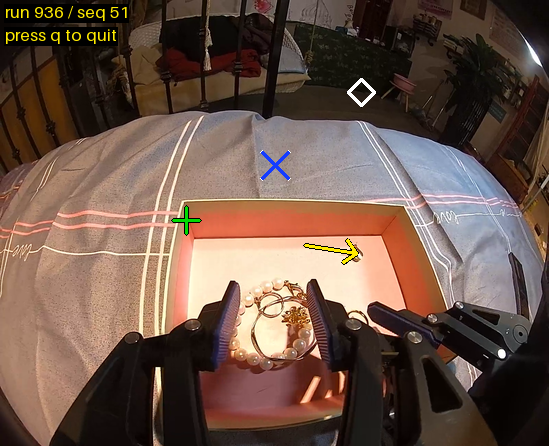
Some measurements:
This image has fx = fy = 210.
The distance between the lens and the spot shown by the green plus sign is 0.153 m.
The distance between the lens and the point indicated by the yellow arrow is 0.189 m.
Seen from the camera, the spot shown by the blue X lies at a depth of 0.243 m.
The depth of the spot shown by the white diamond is 2.030 m.
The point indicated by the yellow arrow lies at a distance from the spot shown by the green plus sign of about 0.153 m.
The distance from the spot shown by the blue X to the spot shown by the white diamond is 2.644 m.
